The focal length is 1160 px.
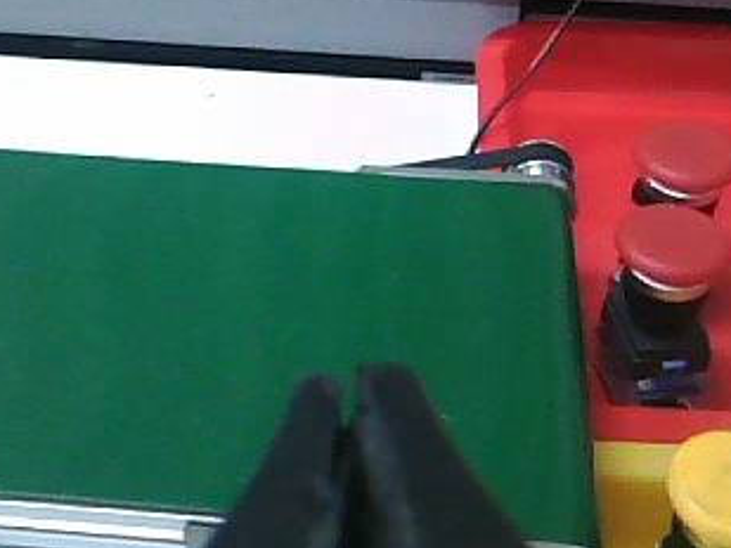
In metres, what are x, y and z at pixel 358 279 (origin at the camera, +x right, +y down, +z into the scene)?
(-0.002, 0.002, 0.387)

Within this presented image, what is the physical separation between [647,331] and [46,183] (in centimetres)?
22.0

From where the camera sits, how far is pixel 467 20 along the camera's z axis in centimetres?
57.1

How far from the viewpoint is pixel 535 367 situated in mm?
362

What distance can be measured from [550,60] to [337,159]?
12.1cm

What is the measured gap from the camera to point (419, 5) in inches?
22.30

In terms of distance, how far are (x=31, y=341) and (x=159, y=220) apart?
65mm

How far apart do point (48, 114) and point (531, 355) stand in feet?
1.003

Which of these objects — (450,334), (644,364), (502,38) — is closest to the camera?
(450,334)

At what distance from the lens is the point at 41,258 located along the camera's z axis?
1.280ft

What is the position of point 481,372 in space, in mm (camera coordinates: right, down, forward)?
(35, 29, 360)

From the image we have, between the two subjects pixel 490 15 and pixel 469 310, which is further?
pixel 490 15

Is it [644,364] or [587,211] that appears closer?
[644,364]

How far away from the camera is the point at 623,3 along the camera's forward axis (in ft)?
1.831

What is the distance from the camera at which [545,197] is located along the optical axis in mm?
420

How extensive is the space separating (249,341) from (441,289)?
2.59 inches

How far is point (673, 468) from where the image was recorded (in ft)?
1.080

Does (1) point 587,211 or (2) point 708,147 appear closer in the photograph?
(2) point 708,147

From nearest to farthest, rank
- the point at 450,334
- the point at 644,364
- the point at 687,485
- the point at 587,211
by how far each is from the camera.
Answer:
the point at 687,485
the point at 450,334
the point at 644,364
the point at 587,211

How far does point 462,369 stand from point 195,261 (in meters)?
0.098

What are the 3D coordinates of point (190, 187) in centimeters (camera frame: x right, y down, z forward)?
(-6.3, -3.1, 41.8)

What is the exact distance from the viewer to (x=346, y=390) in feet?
1.034

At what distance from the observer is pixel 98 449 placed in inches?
13.22
